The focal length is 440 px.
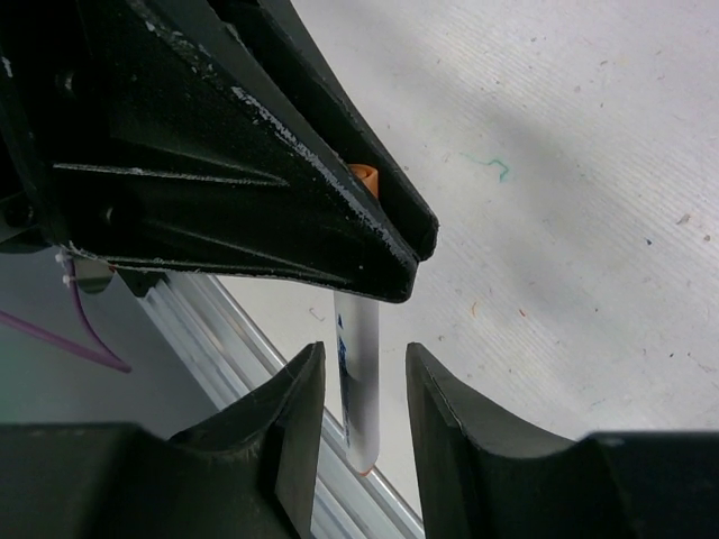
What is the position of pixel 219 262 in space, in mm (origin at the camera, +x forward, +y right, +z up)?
(105, -35, 3)

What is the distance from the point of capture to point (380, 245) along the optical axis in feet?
0.32

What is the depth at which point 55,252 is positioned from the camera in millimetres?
517

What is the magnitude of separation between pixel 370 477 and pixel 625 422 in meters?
0.19

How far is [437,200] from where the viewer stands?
30.7 centimetres

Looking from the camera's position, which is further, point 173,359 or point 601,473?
point 173,359

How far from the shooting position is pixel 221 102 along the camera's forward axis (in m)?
0.09

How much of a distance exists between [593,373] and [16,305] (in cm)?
66.7

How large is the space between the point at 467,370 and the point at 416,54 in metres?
0.22

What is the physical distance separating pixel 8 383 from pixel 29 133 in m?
0.68

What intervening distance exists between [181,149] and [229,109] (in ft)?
0.06

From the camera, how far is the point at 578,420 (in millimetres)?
277

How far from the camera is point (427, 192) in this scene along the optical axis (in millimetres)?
310

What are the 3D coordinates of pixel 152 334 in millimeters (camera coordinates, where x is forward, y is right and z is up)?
(449, -221, -59)

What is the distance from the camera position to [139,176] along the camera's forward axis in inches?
3.97

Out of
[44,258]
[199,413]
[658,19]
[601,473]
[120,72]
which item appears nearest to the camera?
[601,473]

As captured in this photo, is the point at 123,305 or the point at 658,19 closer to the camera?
the point at 658,19

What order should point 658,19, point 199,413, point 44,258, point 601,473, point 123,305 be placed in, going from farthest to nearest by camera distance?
point 44,258 > point 123,305 > point 199,413 > point 658,19 > point 601,473

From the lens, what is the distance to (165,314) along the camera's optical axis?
1.437 ft

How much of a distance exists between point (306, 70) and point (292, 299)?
282 mm

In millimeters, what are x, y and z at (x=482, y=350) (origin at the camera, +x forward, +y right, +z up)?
(301, 78, -51)

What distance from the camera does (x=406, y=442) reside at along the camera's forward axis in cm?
33.3

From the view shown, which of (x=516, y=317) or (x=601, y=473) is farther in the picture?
(x=516, y=317)
